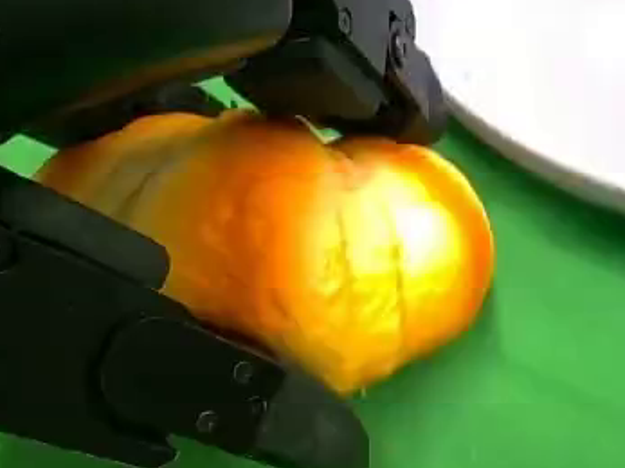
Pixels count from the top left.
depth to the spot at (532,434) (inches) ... 6.1
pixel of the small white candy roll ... not in the image
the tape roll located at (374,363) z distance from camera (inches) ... can't see any tape roll
